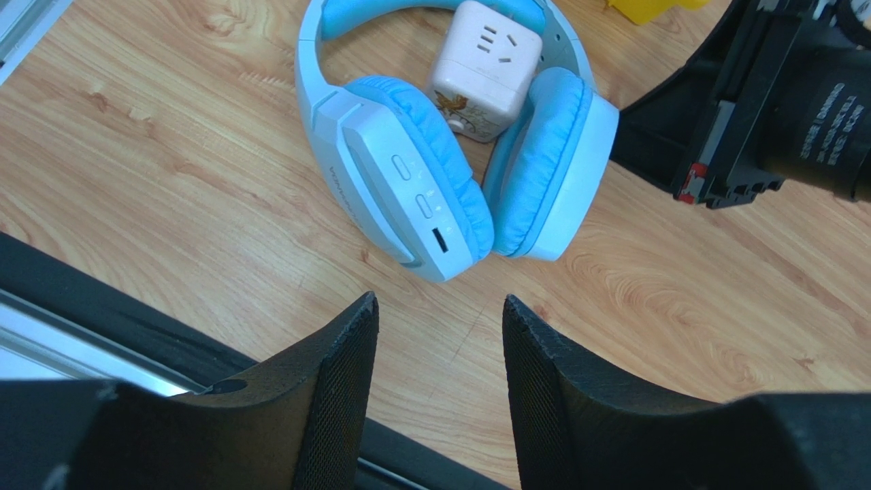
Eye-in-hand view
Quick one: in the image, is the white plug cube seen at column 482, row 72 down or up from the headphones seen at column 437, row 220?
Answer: up
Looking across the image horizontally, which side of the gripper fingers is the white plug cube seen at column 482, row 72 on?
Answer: right
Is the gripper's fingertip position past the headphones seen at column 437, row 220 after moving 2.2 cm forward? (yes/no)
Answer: no
